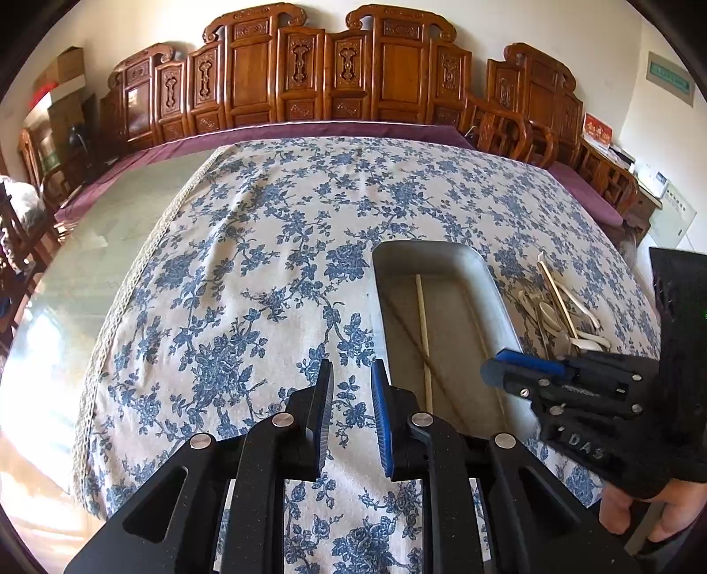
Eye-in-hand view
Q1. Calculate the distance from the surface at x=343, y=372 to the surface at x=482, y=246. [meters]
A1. 0.274 m

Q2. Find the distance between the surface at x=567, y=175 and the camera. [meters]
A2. 0.912 m

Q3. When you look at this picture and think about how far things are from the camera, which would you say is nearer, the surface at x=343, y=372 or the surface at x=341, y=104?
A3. the surface at x=343, y=372

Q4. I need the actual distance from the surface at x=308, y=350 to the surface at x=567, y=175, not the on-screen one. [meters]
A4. 1.430 m

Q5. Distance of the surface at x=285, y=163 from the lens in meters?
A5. 0.497 m

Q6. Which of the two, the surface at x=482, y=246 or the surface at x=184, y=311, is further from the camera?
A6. the surface at x=482, y=246

